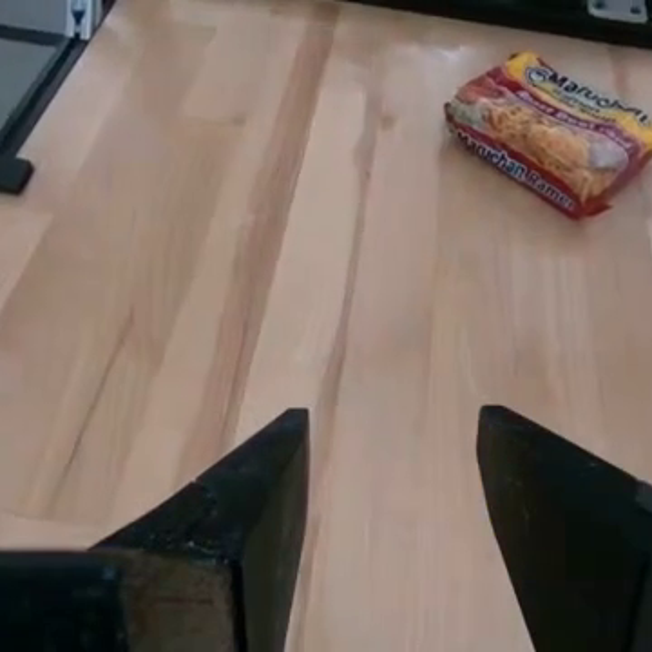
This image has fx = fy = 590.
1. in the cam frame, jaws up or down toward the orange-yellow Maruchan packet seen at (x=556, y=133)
up
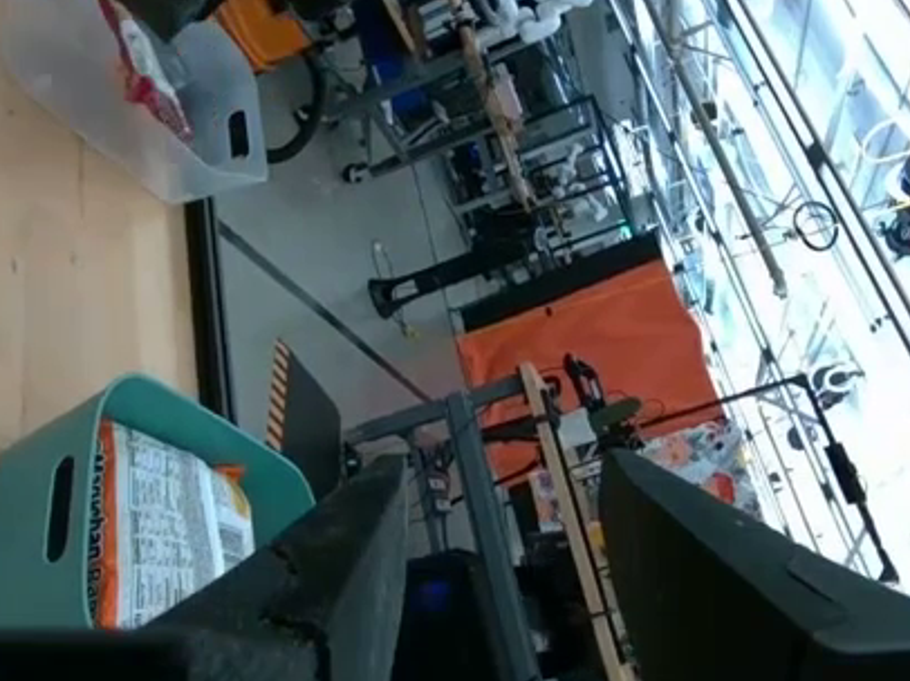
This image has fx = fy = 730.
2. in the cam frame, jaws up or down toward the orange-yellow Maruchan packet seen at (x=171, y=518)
down
